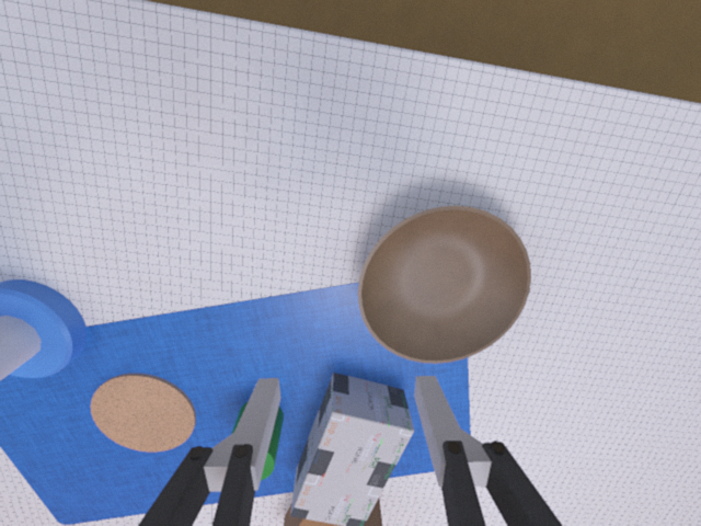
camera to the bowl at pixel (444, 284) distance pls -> 11.5 inches.
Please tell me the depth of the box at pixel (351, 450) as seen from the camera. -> 11.6 inches.
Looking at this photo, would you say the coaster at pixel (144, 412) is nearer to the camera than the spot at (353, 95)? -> No.
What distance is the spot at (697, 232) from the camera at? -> 11.3 inches.
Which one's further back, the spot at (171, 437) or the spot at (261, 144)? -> The spot at (171, 437).
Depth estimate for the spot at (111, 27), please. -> 8.6 inches.
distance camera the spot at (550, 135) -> 10.0 inches.
